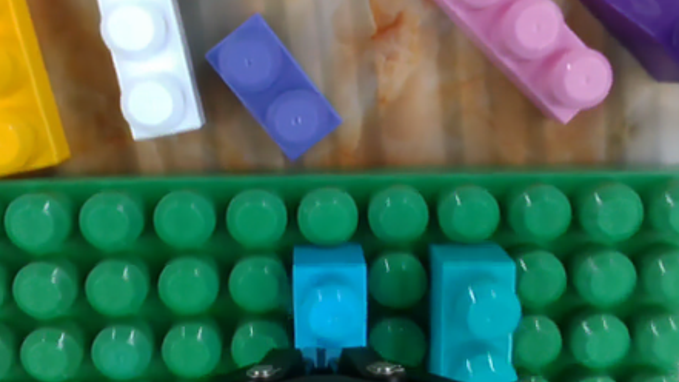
What's the distance to point (331,119) from the camera position?
1. 623 millimetres
2. 319 millimetres
2
Has point (550,213) got more than 100 millimetres of space between it and the camera?
1. Yes
2. No
1
Is point (99,282) nearer than 200 millimetres to the camera or not?
1. Yes
2. No
2
Pick the nearer of point (325,301) and point (228,134).
1. point (325,301)
2. point (228,134)
1
Point (550,213) is how far from point (325,301)?
1. 158 millimetres
2. 109 millimetres
2
Could you work out the distance between point (99,282) and point (331,119)?
1. 128 millimetres
2. 202 millimetres
1
